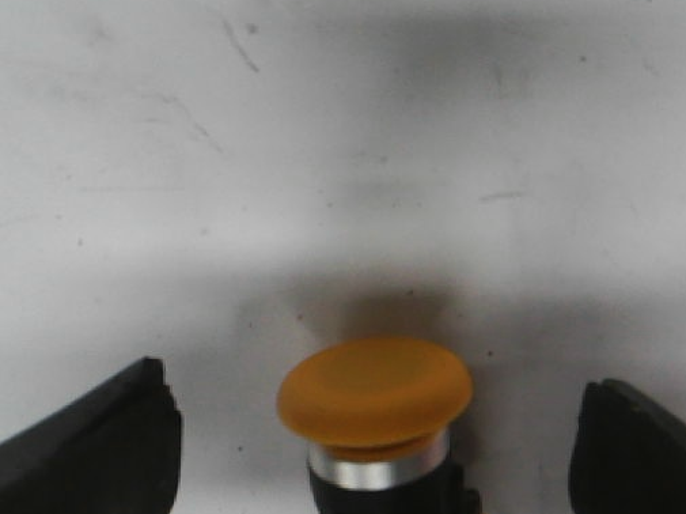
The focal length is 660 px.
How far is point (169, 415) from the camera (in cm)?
11.0
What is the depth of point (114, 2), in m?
0.136
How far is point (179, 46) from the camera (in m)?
0.138
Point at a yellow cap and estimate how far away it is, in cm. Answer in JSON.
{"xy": [368, 393], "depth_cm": 12.5}
